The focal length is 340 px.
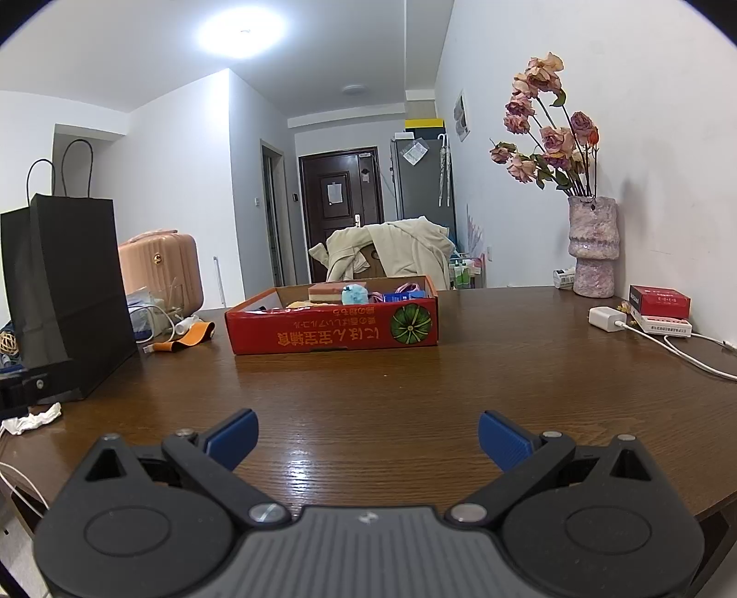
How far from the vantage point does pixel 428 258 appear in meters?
1.332

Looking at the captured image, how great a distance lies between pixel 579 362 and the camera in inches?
15.07

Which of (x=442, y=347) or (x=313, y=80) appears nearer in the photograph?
(x=442, y=347)

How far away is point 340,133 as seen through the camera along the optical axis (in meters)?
4.409

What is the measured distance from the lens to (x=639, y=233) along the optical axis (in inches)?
22.45

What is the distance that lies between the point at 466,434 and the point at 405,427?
5.7 centimetres

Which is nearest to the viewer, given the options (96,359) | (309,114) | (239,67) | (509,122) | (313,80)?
(96,359)

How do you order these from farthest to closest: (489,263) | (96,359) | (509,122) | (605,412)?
(489,263), (509,122), (96,359), (605,412)

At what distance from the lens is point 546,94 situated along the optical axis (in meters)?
0.810

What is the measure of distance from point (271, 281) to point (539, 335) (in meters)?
3.552

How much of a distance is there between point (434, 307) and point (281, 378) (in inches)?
8.99

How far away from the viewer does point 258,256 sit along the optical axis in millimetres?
3384

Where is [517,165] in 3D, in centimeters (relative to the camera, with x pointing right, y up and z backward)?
(35.4, 40.4, -70.0)

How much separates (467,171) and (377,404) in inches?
96.64

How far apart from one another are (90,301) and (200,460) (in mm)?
585

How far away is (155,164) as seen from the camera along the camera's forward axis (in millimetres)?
2639

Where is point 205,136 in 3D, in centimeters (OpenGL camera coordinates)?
(-155.2, 184.7, -255.8)

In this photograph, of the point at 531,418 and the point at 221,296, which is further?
the point at 221,296

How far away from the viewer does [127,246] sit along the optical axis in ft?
2.367

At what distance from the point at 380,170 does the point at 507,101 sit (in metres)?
3.655

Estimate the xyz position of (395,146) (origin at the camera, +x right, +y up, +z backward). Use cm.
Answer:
(24.3, 179.4, -294.0)

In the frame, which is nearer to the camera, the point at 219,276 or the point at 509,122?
the point at 509,122

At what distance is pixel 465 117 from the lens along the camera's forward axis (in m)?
2.016
